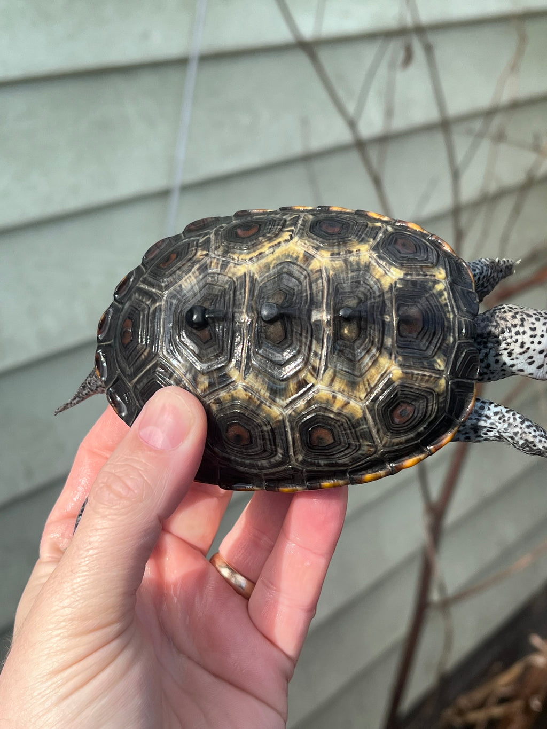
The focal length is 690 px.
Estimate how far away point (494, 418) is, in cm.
24.0
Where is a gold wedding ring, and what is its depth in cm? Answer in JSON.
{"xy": [233, 577], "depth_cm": 26.4}
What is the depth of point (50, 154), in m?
0.27
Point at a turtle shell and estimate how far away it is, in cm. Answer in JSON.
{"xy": [299, 344], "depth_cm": 20.5}
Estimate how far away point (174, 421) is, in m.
0.20
